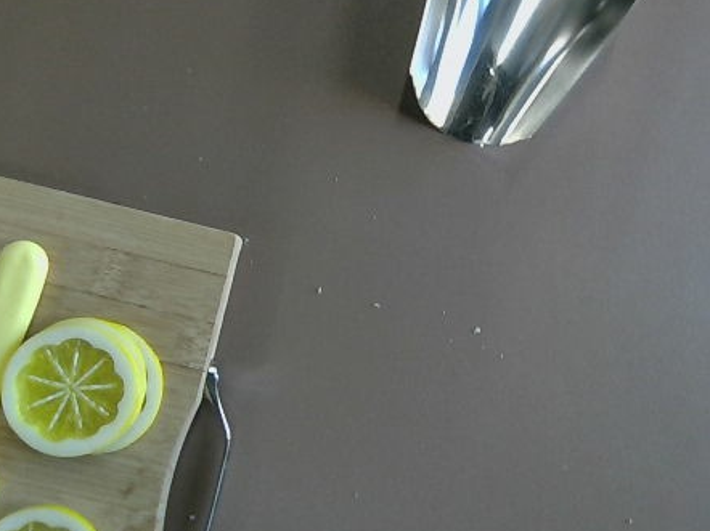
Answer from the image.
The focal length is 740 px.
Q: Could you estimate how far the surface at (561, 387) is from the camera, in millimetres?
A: 373
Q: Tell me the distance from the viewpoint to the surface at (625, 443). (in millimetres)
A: 374
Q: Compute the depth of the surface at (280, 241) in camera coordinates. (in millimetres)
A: 368
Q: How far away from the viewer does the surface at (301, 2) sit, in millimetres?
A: 370
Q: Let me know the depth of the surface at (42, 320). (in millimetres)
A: 343
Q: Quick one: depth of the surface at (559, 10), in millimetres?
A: 349
